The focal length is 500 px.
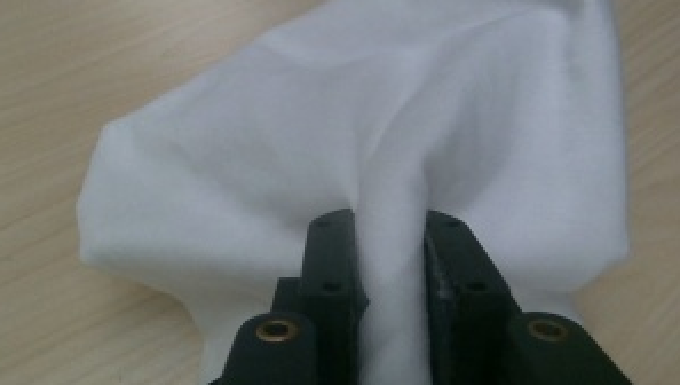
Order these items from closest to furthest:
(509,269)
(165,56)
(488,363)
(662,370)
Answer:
1. (488,363)
2. (509,269)
3. (662,370)
4. (165,56)

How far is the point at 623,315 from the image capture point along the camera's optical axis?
16.5 cm

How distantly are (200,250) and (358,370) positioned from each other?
0.056 meters

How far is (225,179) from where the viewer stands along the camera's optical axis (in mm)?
136

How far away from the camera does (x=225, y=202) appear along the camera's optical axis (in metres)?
0.132

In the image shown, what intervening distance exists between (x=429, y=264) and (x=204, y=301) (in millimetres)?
78

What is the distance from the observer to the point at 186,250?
0.124 m

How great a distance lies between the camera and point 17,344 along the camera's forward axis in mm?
150

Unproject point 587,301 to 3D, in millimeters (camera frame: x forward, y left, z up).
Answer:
(167, -84, -37)

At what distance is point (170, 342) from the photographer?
0.153m

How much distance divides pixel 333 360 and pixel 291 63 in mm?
117

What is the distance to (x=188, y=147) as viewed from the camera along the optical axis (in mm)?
144

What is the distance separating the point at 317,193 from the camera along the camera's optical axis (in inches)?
5.04

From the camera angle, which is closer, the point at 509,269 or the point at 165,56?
the point at 509,269

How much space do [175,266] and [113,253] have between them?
0.052 ft

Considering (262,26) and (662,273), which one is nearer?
(662,273)

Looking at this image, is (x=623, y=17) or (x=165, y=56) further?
(x=623, y=17)

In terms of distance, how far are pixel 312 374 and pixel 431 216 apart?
0.170 ft

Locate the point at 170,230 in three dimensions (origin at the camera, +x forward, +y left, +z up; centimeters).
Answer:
(12.6, 4.3, -1.0)

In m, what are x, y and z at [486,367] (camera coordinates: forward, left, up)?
(0.076, -0.023, -0.027)

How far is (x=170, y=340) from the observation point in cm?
15.3

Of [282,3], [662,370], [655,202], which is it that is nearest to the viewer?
[662,370]
